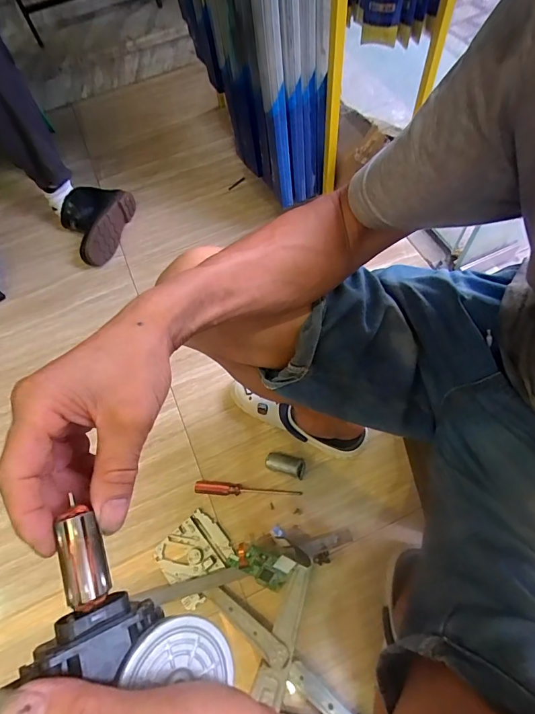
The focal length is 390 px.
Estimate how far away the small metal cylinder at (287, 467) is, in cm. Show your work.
Edges: (266, 458), (305, 470)
True size across the line of sight ≈ 7.8 cm
Size in pixels = √((305 - 266)² + (470 - 458)²) = 41 px
Depth = focal length × true size / size in pixels = 390 × 7.8 / 41 = 74.2 cm
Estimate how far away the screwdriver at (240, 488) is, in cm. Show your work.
Edges: (194, 486), (302, 494)
True size across the line of sight ≈ 20.4 cm
Size in pixels = √((302 - 194)² + (494 - 486)²) = 108 px
Depth = focal length × true size / size in pixels = 390 × 20.4 / 108 = 73.7 cm
